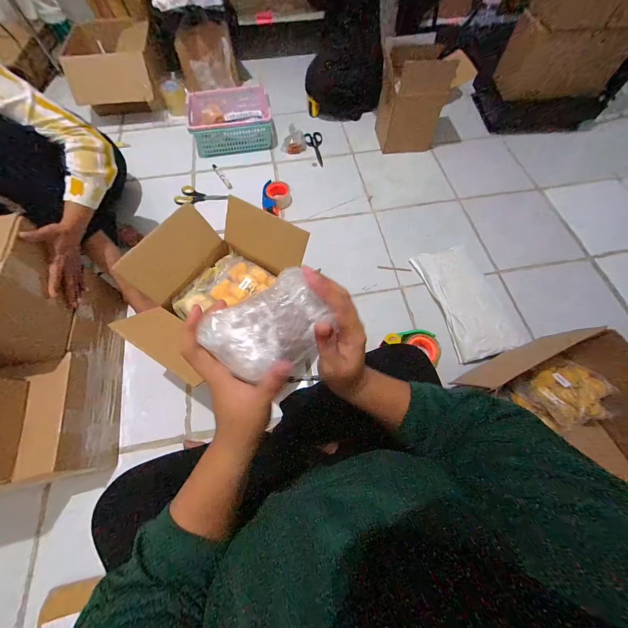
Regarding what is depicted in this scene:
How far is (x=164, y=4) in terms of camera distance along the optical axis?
3.245 feet

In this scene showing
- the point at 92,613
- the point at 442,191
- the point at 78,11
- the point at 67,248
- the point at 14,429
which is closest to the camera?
the point at 92,613

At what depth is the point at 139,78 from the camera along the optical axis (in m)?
1.04

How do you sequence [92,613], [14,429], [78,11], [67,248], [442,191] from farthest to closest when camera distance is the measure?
1. [78,11]
2. [442,191]
3. [67,248]
4. [14,429]
5. [92,613]

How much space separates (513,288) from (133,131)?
1.75 meters

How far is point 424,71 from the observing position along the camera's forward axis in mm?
884

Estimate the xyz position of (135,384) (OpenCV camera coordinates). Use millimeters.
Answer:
(-458, 182, 699)

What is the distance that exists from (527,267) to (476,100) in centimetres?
84.1

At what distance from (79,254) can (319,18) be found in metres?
1.29

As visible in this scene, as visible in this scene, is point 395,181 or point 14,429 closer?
point 14,429

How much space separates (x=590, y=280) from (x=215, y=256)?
1144mm

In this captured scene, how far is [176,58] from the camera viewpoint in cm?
107.3

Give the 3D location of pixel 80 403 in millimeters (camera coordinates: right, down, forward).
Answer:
(-481, 185, 561)

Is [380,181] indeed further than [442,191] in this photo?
Yes

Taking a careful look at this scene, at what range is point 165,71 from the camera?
1.08 metres

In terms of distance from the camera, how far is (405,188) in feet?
3.68

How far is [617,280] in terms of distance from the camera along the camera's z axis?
1106 millimetres

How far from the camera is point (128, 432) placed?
0.66 meters

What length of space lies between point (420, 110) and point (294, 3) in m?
0.72

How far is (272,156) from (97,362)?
0.94 meters

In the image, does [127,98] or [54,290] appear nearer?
[54,290]

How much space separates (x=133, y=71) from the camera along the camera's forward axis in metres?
1.03

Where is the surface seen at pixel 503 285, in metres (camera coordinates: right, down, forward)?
(0.549, -0.083, 0.791)
